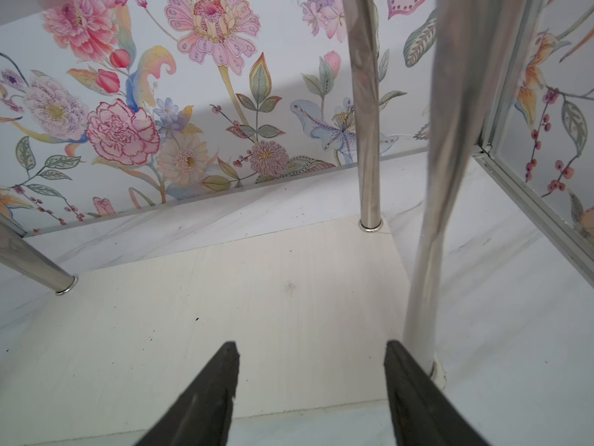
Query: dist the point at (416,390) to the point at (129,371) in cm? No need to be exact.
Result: About 32 centimeters.
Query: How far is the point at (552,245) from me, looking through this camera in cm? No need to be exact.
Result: About 31 centimeters.
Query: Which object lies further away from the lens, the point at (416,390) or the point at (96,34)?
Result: The point at (96,34).
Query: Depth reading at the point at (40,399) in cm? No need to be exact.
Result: About 29 centimeters.
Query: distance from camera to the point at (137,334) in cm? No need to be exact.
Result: About 31 centimeters.
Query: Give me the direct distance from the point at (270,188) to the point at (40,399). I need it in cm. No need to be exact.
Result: About 42 centimeters.
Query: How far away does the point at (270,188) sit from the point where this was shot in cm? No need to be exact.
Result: About 55 centimeters.
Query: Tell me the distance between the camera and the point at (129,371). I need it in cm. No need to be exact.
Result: About 28 centimeters.
